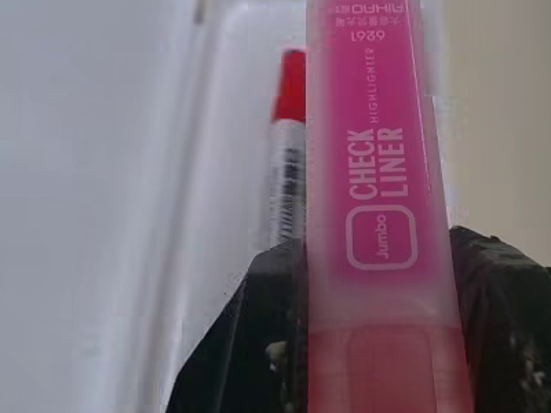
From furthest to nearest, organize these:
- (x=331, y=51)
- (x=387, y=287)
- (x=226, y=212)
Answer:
1. (x=226, y=212)
2. (x=331, y=51)
3. (x=387, y=287)

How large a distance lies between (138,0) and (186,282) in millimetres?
97

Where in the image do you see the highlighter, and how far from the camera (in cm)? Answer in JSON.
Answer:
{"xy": [378, 192], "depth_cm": 9.6}

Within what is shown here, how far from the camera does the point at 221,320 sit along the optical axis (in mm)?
78

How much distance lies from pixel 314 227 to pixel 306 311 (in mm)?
17

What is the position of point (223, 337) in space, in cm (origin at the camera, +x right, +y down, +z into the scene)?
(-0.7, 1.8, 7.3)

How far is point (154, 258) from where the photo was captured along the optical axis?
0.572ft

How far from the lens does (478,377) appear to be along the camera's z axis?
0.267 feet

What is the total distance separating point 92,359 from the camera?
156mm

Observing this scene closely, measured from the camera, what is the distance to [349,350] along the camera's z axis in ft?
0.283

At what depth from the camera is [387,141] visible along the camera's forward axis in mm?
101

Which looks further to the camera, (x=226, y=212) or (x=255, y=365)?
(x=226, y=212)

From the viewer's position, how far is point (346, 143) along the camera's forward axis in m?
0.102

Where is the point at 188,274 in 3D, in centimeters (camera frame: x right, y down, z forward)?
(-2.7, 2.2, 17.7)

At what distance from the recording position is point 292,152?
0.178m

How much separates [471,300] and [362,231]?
0.85 inches

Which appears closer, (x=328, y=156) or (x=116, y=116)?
(x=328, y=156)
